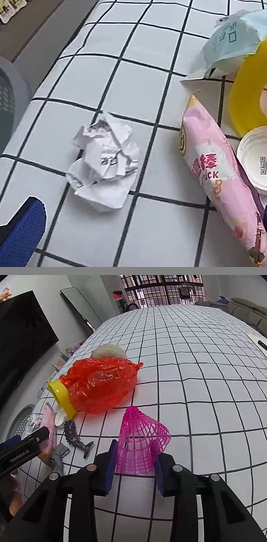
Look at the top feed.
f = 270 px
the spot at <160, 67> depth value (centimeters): 19.3
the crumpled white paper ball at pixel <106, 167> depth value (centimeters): 12.8
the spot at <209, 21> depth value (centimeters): 22.4
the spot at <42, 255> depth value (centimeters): 12.8
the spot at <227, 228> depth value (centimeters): 12.8
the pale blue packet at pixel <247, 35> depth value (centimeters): 13.2
